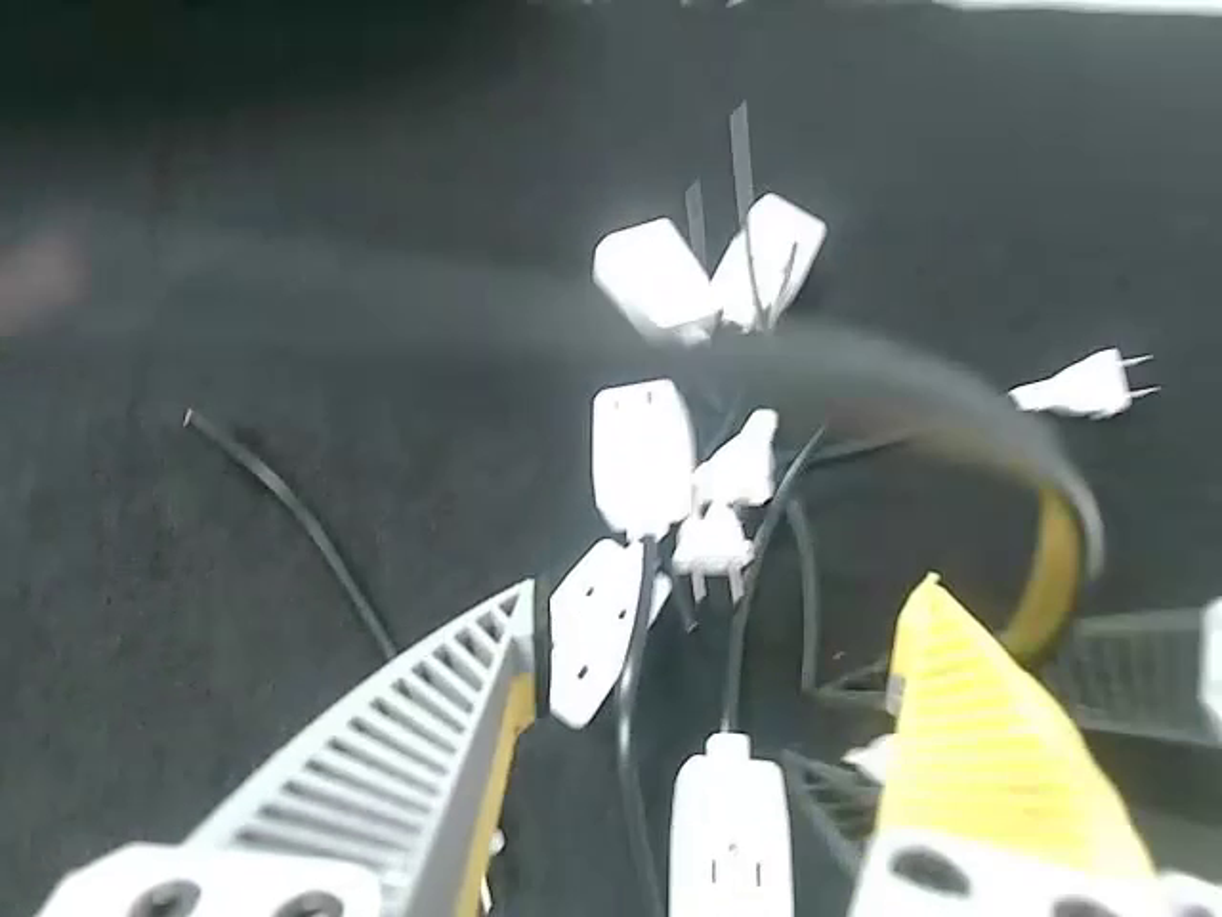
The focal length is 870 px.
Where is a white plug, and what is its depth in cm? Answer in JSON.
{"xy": [1093, 390], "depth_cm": 32.5}
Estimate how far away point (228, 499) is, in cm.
28.2
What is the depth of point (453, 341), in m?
0.320
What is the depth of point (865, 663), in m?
0.279
